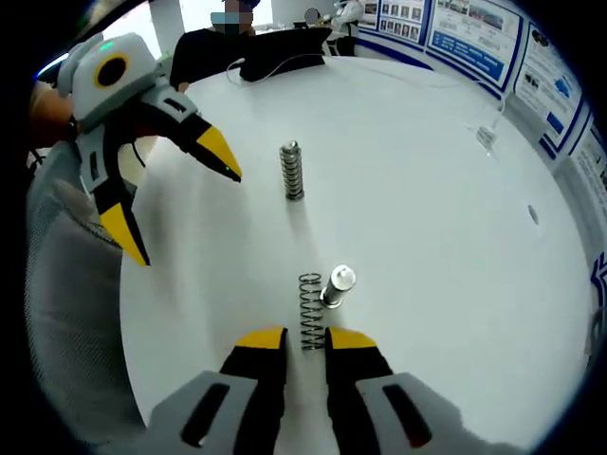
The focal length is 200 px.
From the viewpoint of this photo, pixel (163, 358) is 11.0 centimeters away.
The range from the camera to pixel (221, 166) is 13.2 centimeters.
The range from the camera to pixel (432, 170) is 19.6 centimeters.
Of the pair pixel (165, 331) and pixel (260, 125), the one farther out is pixel (260, 125).
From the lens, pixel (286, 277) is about 14.5 centimeters away.
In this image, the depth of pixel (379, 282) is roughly 14.0 centimeters.
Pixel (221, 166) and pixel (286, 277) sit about 9.6 centimeters from each other.
